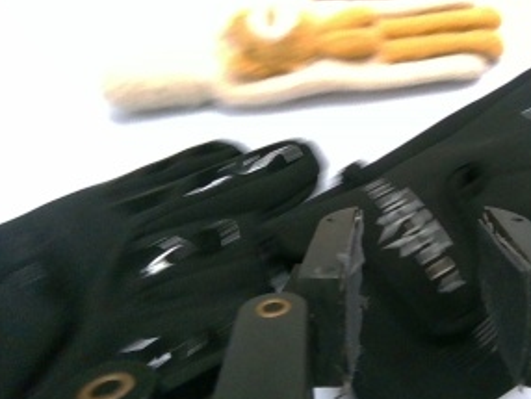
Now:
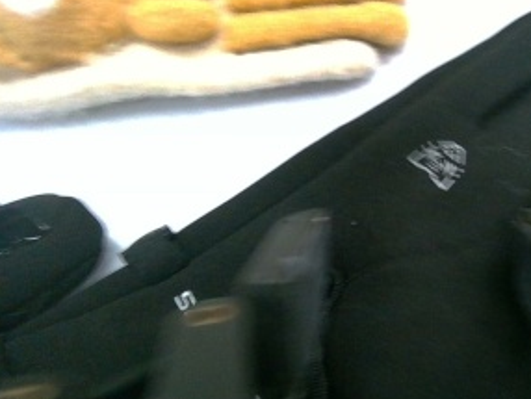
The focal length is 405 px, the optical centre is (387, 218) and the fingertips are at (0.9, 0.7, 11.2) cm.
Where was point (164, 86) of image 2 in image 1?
[345, 84]
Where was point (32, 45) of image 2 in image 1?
[267, 59]
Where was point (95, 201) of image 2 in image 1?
[321, 146]
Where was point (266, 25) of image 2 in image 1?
[409, 45]
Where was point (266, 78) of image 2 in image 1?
[411, 79]
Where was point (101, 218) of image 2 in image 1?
[325, 156]
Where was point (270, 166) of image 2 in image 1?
[426, 125]
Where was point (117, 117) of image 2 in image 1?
[312, 105]
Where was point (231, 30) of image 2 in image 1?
[386, 49]
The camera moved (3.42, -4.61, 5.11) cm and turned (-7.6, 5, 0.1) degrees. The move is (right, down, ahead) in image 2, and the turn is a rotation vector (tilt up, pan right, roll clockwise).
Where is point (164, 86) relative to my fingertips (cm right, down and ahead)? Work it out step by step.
Match in image 1: (345, 84)
Lens distortion: small
Without the rotation = (345, 84) rotated by (7.6, -5, -0.1) degrees = (305, 19)
Parallax in x = 305 - 164 = 141 px
Pixels from centre = 305 - 387 = -82 px
Depth = (focal length * move right - pixels from centre * move ahead) / parallax = (405 * 3.42 - (-82) * 5.11) / 141 = (1385.1 - (-419.02)) / 141 = 1804.12 / 141 = 12.8 cm
Right of the camera = (x - centre x) * depth / focal length = (164 - 387) * 12.8 / 405 = -7.0 cm
Down from the camera = (y - centre y) * depth / focal length = (86 - 218) * 12.8 / 405 = -4.2 cm
Offset = (right, down, depth) - fingertips = (-7.0, -4.2, 12.8) - (0.9, 0.7, 11.2) = (-7.9, -4.9, 1.6) cm
If I closed now, would that point be between the fingertips? no
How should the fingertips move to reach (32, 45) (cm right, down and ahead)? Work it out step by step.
Match in image 1: (267, 59)
Lens distortion: small
Without the rotation = (267, 59) rotated by (7.6, -5, -0.1) degrees = (218, -13)
Parallax in x = 218 - 32 = 186 px
Pixels from centre = 218 - 387 = -169 px
Depth = (focal length * move right - pixels from centre * move ahead) / parallax = (405 * 3.42 - (-169) * 5.11) / 186 = (1385.1 - (-863.59)) / 186 = 2248.69 / 186 = 12.1 cm
Right of the camera = (x - centre x) * depth / focal length = (32 - 387) * 12.1 / 405 = -10.6 cm
Down from the camera = (y - centre y) * depth / focal length = (45 - 218) * 12.1 / 405 = -5.2 cm
Offset = (right, down, depth) - fingertips = (-10.6, -5.2, 12.1) - (0.9, 0.7, 11.2) = (-11.5, -5.9, 0.9) cm
If I closed now, would that point be between the fingertips? no
